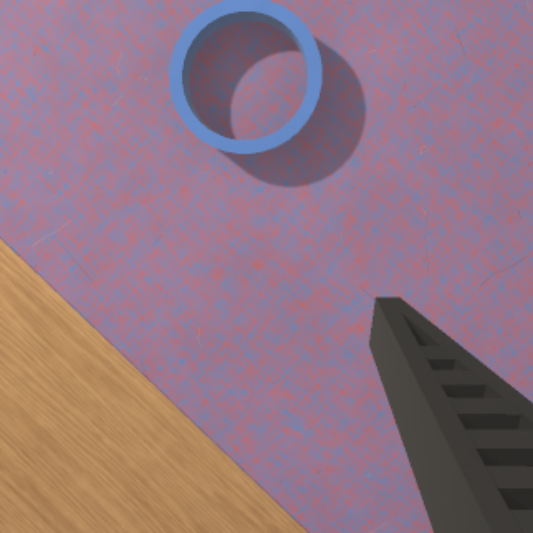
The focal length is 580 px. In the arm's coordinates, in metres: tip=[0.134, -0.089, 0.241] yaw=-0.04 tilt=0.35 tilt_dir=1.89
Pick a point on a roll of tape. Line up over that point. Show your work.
Roll of tape: pixel (220, 20)
Spot straight below the gripper: (258, 202)
Error right in the picture: about -0.024 m
Error up in the picture: about 0.111 m
Picture right, in the arm's axes = (cos(yaw), sin(yaw)) = (cos(-0.04), sin(-0.04)) = (0.999, -0.040)
Picture up, in the arm's axes = (-sin(yaw), cos(yaw)) = (0.040, 0.999)
Move = error right * picture right + error up * picture up = -0.024 * (0.999, -0.040) + 0.111 * (0.040, 0.999) = (-0.020, 0.112) m
New position = tip + move = (0.134, -0.089) + (-0.020, 0.112) = (0.114, 0.023) m
Length of the move = sqrt((-0.020)^2 + 0.112^2) = 0.114 m
Lined up to begin with (within 0.02 m)? 0.114 >= 0.02, so no
